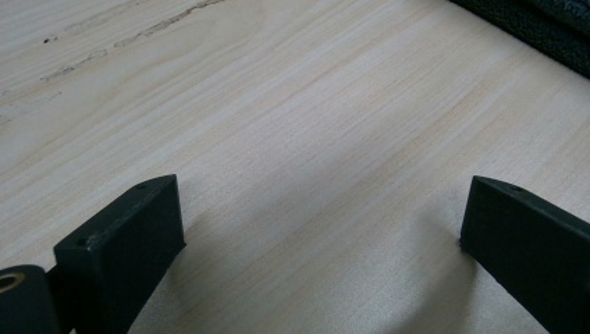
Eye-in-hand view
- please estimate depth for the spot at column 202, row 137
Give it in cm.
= 11.7
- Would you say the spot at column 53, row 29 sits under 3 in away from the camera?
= no
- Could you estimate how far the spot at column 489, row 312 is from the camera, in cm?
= 8.8
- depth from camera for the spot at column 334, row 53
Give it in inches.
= 5.4
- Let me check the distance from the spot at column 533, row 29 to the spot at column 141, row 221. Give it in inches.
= 6.9
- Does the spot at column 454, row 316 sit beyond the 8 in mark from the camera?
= no
